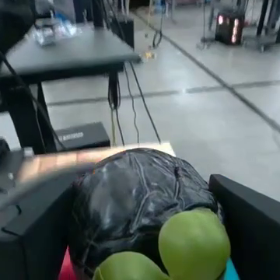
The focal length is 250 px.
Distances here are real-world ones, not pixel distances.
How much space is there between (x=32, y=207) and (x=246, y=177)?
190.2 cm

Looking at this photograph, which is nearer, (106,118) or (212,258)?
(212,258)

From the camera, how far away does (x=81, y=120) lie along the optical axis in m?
2.431

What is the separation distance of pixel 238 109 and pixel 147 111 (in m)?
0.911

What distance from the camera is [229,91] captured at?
2974 millimetres

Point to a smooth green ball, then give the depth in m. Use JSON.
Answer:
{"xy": [194, 243], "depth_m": 0.070}

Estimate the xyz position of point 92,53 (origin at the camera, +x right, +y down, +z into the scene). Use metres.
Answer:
(-0.153, -0.280, 0.809)

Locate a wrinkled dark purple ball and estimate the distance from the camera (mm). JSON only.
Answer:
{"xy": [138, 200], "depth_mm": 82}

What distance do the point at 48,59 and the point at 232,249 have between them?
2.626 feet

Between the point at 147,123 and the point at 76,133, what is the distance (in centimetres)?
78.2

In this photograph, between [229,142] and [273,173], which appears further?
[229,142]

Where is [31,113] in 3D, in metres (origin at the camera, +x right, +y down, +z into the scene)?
(-0.349, -0.086, 0.788)

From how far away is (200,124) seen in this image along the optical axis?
7.854 feet

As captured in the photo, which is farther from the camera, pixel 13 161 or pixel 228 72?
pixel 228 72

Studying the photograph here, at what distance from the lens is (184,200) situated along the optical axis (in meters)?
0.085

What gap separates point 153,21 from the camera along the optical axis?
5.643 m

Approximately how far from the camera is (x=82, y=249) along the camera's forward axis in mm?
81

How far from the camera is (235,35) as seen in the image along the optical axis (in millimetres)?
4375

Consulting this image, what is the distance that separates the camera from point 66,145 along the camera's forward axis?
1718 millimetres
